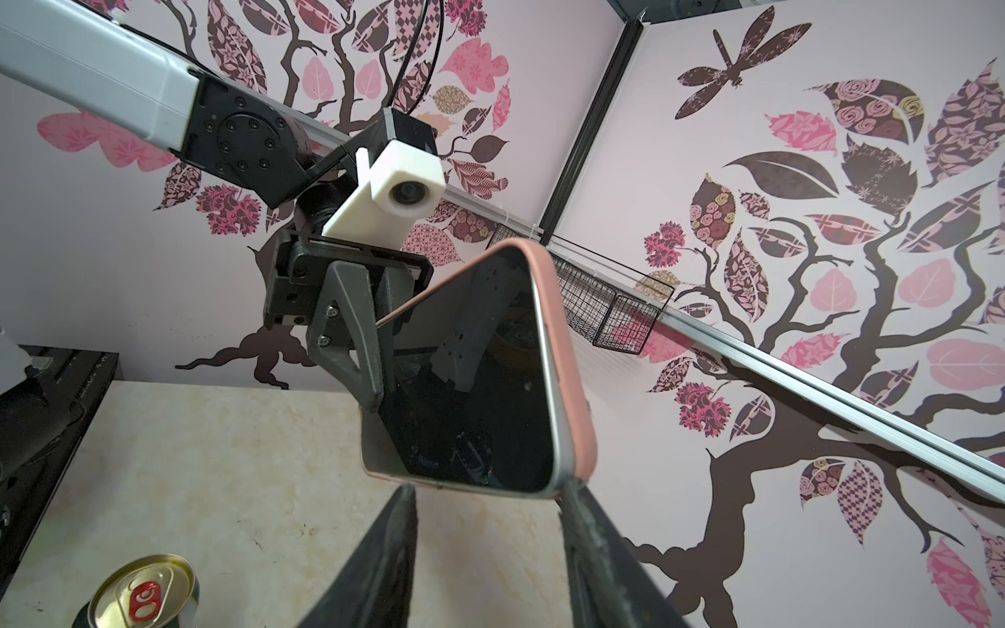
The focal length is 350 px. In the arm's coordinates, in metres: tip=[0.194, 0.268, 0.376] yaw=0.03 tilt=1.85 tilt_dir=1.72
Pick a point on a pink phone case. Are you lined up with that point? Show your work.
Pink phone case: pixel (539, 260)
Where the gripper would land if it went straight down: (492, 502)
Offset right in the image ≈ -0.011 m (as if seen from straight overhead; perspective puts the point's pixel right of the landing spot)
Offset up in the image ≈ 0.020 m
Image right, in the arm's axes = (cos(yaw), sin(yaw)) = (cos(0.03), sin(0.03)) = (1.000, 0.030)
Image up, in the arm's axes = (-sin(yaw), cos(yaw)) = (-0.030, 1.000)
Move = offset right · image right + offset up · image up = -0.011 · (1.000, 0.030) + 0.020 · (-0.030, 1.000) = (-0.012, 0.020) m
Goal = tip + move = (0.194, 0.268) + (-0.012, 0.020) = (0.182, 0.288) m
Distance to move = √((-0.012)² + 0.020²) = 0.023 m
Lined up (within 0.02 m)? 0.023 ≥ 0.02, so no
